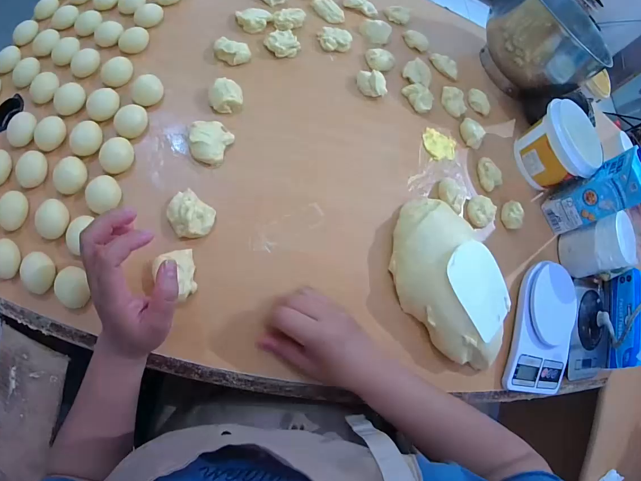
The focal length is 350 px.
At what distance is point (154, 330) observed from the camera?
0.24 meters

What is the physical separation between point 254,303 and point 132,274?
13.0 cm

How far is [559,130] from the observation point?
41.2cm

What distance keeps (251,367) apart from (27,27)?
584 millimetres

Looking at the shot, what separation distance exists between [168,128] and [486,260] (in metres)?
0.40

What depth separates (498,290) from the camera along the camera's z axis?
14.90 inches

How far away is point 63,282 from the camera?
0.28 metres

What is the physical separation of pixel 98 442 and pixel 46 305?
0.506 feet

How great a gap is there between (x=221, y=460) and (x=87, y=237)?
0.610 ft

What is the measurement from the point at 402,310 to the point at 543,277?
9.29 inches

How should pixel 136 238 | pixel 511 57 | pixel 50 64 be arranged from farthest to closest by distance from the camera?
pixel 511 57
pixel 50 64
pixel 136 238

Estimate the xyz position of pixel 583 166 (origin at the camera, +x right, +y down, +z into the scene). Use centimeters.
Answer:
(41.6, -10.7, 42.0)

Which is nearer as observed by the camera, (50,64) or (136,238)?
(136,238)

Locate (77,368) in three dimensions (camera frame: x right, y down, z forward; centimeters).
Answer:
(-24.6, 13.6, 27.4)

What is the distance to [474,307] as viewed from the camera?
35.5cm

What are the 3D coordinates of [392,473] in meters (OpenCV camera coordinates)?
(0.050, 0.157, 0.192)

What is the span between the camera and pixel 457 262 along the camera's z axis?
35.1 cm

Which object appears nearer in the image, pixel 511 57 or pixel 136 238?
pixel 136 238

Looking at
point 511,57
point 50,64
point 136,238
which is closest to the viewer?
point 136,238

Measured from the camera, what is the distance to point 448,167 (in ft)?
1.52

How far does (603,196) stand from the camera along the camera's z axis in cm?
39.5

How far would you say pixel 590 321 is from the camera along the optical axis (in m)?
0.47
